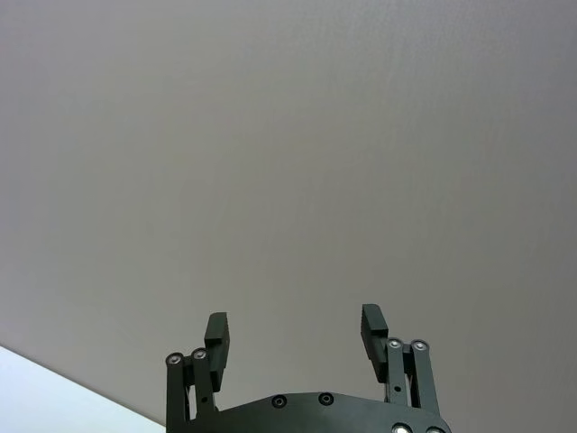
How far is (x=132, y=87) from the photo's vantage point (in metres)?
0.311

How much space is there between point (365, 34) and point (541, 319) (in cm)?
22.0

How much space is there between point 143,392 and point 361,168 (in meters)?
0.281

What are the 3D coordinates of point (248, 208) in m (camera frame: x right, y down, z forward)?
(-0.030, -0.006, 0.282)

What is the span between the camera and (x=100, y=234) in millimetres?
332

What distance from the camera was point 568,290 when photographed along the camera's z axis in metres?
0.216

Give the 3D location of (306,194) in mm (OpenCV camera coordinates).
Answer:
(15, -17, 267)

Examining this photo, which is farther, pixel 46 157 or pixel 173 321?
pixel 46 157

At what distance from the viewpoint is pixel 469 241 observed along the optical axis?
233 mm

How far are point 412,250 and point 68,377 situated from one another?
1.160ft

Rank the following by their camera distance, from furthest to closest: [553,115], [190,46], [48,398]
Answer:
[48,398] > [190,46] > [553,115]

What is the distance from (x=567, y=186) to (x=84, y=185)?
38.2 centimetres

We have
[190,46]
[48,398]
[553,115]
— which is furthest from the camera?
[48,398]

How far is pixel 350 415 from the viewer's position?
0.097 meters

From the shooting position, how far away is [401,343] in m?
0.139

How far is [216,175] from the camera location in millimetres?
290

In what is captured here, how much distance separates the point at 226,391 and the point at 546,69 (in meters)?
0.326

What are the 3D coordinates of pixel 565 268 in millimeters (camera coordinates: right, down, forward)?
(172, 32, 216)

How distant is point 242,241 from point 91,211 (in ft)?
0.523

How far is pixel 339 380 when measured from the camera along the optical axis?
10.50 inches

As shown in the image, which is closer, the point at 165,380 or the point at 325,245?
the point at 325,245

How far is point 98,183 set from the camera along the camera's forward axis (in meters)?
0.329
